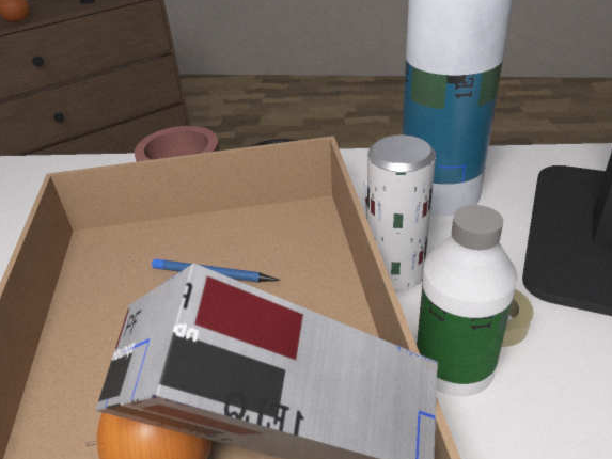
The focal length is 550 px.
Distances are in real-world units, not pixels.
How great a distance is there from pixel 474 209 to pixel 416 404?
0.128 meters

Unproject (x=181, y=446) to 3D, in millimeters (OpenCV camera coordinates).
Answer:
(-74, 129, 327)

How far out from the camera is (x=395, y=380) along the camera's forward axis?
0.310 m

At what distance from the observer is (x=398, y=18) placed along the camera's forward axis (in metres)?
2.699

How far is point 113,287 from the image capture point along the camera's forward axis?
0.527 m

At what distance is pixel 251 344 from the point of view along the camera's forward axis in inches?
10.38

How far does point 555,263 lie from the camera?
19.99 inches

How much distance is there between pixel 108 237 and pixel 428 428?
40.9 centimetres

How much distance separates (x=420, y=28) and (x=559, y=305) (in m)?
0.268

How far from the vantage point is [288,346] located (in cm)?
27.6

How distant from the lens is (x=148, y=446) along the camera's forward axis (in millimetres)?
320

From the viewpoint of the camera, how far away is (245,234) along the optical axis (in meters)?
0.580

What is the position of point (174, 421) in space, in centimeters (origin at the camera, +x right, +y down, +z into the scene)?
(-6.8, 9.9, 28.4)

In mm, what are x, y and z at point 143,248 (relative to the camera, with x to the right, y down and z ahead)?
(-169, 19, 572)

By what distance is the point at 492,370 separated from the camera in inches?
16.16

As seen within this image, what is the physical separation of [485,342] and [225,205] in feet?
1.087
